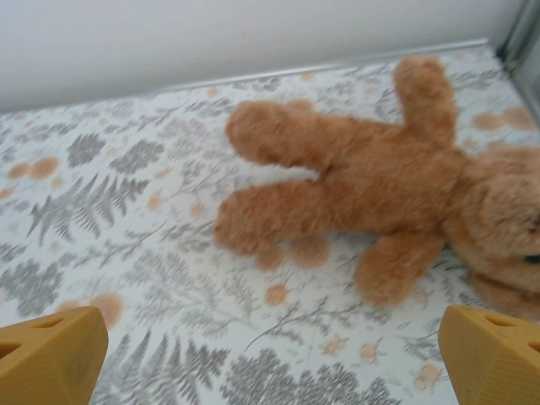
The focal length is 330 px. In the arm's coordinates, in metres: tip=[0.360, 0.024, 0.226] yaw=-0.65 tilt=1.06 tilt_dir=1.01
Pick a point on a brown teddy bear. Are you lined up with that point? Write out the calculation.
Brown teddy bear: at (380, 194)
Where the gripper would land if it went straight down: (317, 387)
Error right in the image ≈ 0.068 m
Error up in the image ≈ 0.136 m
Image right, in the arm's axes = (cos(yaw), sin(yaw)) = (cos(-0.65), sin(-0.65)) = (0.796, -0.605)
Image up, in the arm's axes = (-sin(yaw), cos(yaw)) = (0.605, 0.796)
Move = error right * image right + error up * image up = 0.068 * (0.796, -0.605) + 0.136 * (0.605, 0.796) = (0.136, 0.067) m
Target = tip + move = (0.360, 0.024) + (0.136, 0.067) = (0.496, 0.091) m
Length of the move = sqrt(0.136^2 + 0.067^2) = 0.152 m
Lined up (within 0.02 m)? 0.152 >= 0.02, so no
